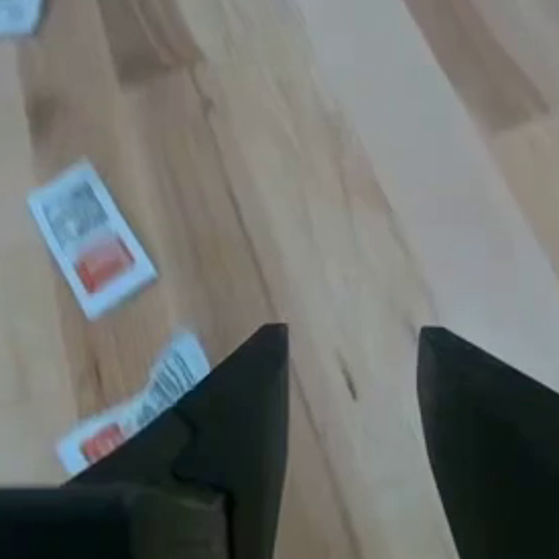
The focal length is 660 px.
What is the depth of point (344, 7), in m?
0.294
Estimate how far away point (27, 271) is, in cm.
25.8
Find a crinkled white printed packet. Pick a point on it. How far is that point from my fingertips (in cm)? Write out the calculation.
Where the fingertips would meet: pixel (355, 350), depth ≈ 10.9 cm
Crinkled white printed packet: pixel (179, 370), depth ≈ 22.8 cm
Forward = object depth - fingertip depth = 22.8 - 10.9 = 11.9 cm
Right of the fingertips ≈ -4.9 cm
Down from the fingertips ≈ 2.7 cm
Total distance = √(forward² + right² + down²) = √(11.9² + (-4.9)² + 2.7²) = 13.1 cm
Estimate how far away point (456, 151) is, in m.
0.255
